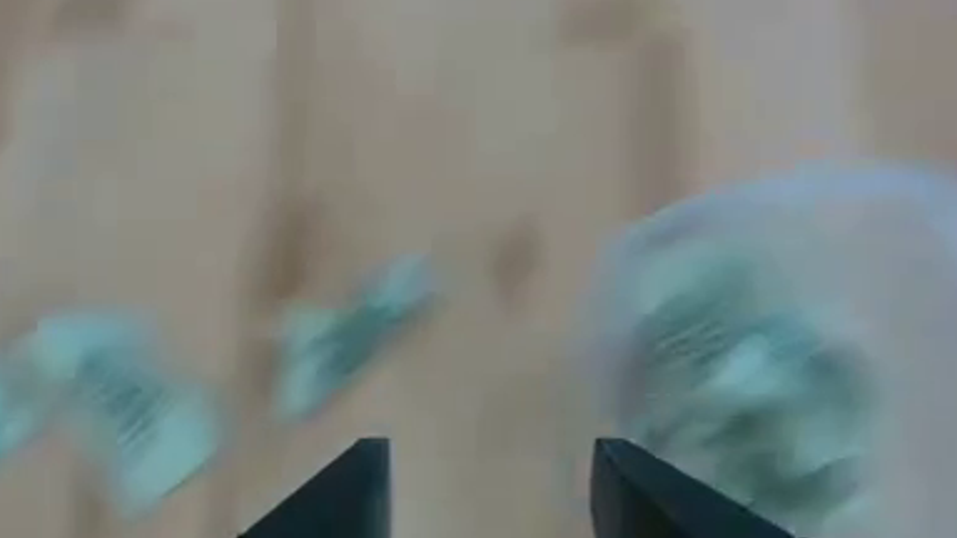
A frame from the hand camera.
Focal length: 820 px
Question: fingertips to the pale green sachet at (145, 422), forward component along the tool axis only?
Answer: 10.7 cm

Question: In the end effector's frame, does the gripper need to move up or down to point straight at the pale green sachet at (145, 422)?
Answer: down

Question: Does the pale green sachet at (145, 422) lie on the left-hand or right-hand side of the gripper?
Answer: left

